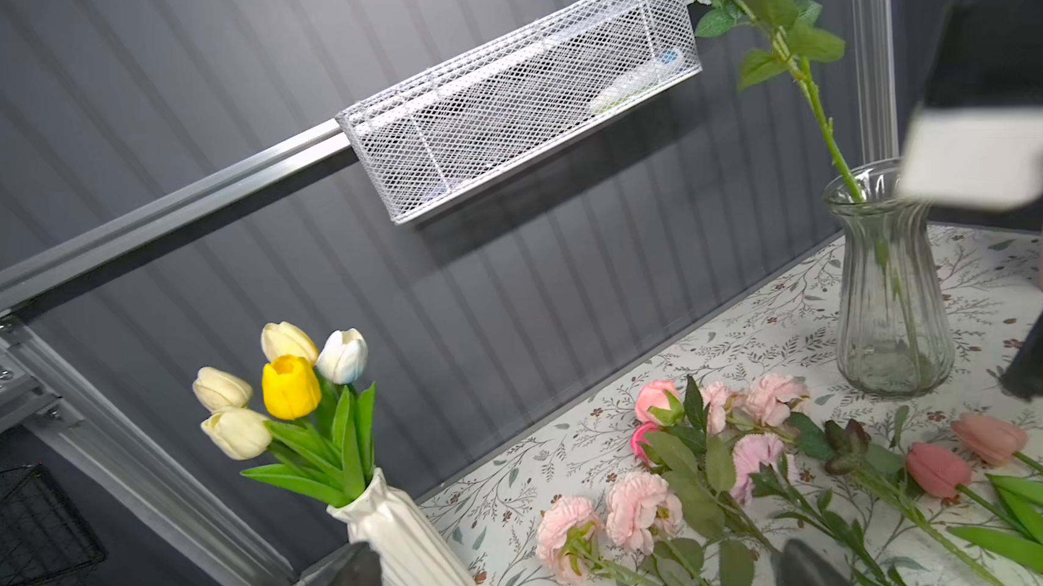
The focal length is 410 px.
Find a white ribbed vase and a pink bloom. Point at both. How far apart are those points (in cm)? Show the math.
White ribbed vase: pixel (426, 573), depth ~ 40.4 cm
Pink bloom: pixel (641, 502), depth ~ 40.0 cm
Gap in the image plane ~ 22.2 cm
Depth gap = 40.4 - 40.0 = 0.4 cm
Distance = sqrt(gap in the image plane**2 + depth gap**2) = sqrt(22.2**2 + 0.4**2) = 22.2 cm
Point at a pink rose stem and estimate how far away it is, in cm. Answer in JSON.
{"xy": [875, 484], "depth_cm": 35.3}
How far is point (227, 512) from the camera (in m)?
0.570
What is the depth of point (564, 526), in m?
0.398
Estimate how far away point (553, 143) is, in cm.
44.5
